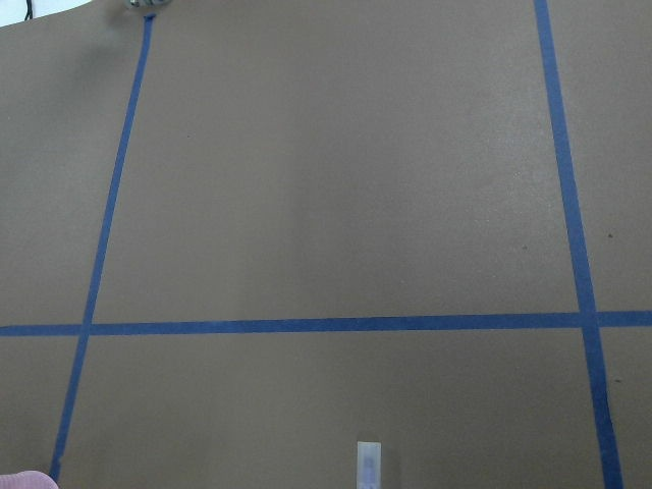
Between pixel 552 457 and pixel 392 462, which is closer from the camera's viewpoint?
pixel 552 457

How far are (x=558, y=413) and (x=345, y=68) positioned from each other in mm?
328

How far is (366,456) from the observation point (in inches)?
12.04

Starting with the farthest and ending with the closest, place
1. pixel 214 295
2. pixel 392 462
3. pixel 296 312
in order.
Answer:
pixel 214 295, pixel 296 312, pixel 392 462

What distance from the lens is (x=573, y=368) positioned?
0.981 feet

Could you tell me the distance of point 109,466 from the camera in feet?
1.18

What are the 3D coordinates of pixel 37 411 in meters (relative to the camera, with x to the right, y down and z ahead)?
(-0.244, 0.142, 0.396)

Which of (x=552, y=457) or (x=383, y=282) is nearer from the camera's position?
(x=552, y=457)

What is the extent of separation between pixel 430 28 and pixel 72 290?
1.325ft

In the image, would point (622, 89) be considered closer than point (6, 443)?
Yes

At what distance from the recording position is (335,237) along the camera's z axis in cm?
37.7

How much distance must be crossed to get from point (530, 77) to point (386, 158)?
0.13 m

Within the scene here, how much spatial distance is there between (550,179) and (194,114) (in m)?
0.33

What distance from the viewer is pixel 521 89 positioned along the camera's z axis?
37.7cm

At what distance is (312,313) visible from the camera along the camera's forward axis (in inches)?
14.15

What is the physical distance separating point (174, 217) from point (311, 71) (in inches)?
7.33

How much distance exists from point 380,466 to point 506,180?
222mm

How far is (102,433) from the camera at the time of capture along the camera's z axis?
0.37 metres

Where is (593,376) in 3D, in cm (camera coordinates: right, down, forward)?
(16.8, 8.4, 29.4)

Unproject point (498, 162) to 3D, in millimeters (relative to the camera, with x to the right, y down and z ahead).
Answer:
(132, -62, 361)

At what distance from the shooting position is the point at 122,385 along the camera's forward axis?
15.04 inches

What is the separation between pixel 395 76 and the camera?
415 mm

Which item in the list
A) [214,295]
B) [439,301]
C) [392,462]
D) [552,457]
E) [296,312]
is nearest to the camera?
[552,457]
